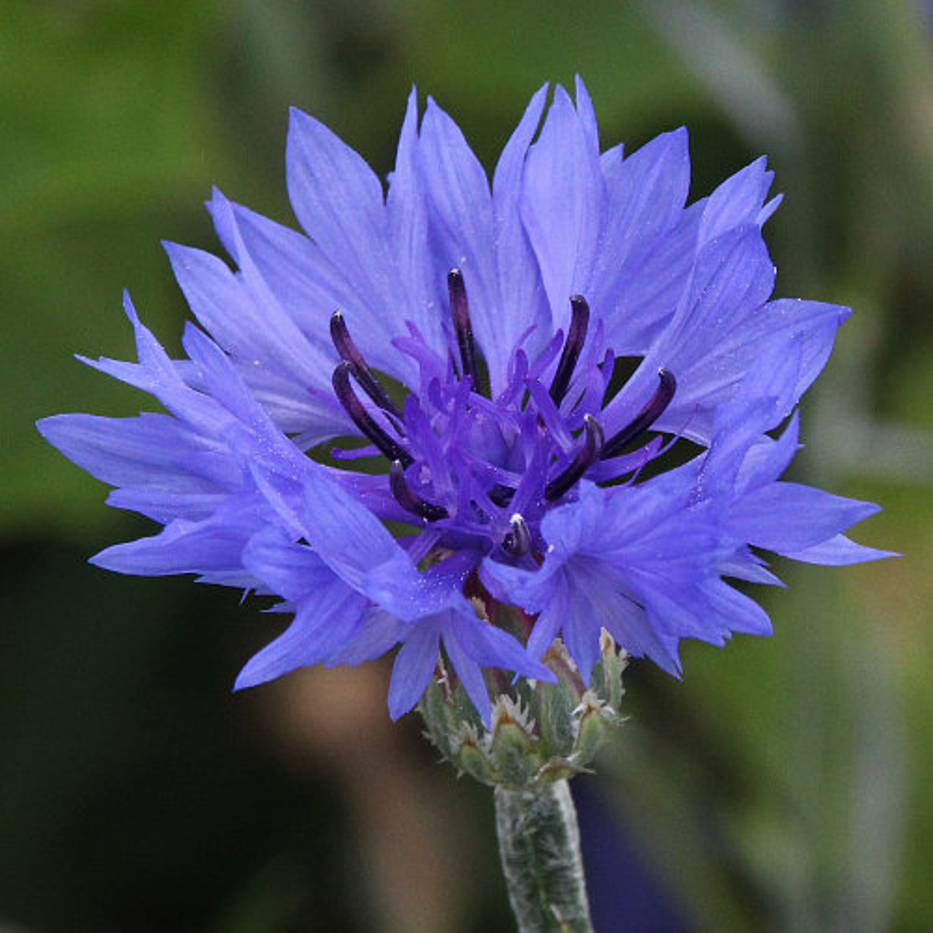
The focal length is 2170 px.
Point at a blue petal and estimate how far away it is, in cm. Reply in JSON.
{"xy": [515, 243], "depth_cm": 10.7}
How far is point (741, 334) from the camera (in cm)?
10.0
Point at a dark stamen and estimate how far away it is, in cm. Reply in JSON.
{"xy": [463, 327], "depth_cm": 10.8}
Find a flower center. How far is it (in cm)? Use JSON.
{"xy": [499, 433], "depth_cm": 10.5}
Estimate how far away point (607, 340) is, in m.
0.106
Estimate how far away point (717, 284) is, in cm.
9.9
